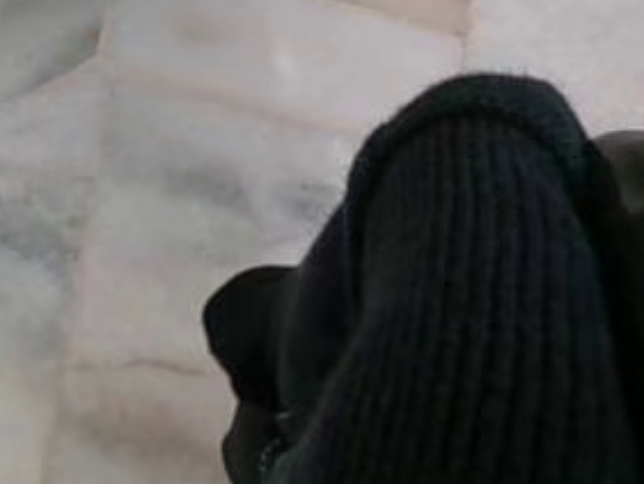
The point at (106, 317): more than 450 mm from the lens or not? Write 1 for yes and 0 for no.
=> 1
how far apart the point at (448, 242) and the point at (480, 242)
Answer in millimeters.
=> 2 mm
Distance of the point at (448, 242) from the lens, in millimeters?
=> 64 mm
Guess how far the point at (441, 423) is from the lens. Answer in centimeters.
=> 5.7 cm
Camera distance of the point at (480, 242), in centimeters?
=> 6.3 cm
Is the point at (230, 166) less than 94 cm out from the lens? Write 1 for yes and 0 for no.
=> 1
